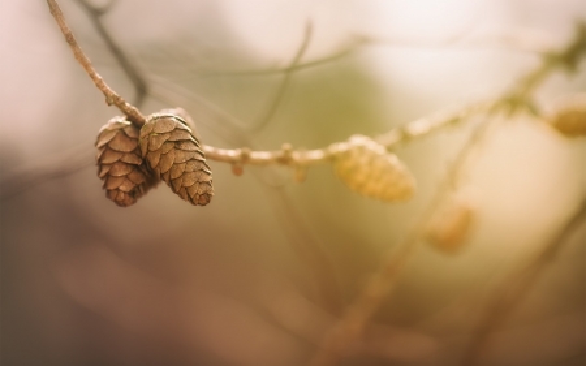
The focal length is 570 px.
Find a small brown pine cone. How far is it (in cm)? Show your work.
Location: (176, 155)
Endpoints: (153, 115), (205, 205)
Size in the image = sqrt((205 - 153)**2 + (205 - 115)**2) = 104 px
Real size ~ 2.7 cm
Depth = focal length * real size / size in the image = 570 * 2.7 / 104 = 14.8 cm
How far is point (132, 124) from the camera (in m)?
0.16
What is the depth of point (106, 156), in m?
0.15
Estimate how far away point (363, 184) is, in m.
0.18
